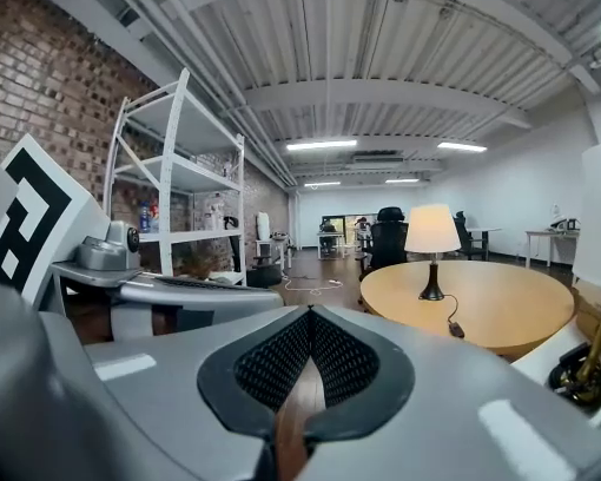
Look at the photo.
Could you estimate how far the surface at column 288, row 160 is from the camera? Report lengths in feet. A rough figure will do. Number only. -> 16
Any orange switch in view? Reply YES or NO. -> NO.
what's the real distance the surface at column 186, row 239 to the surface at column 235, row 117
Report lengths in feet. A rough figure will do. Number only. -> 7
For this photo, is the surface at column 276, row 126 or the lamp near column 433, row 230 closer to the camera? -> lamp near column 433, row 230
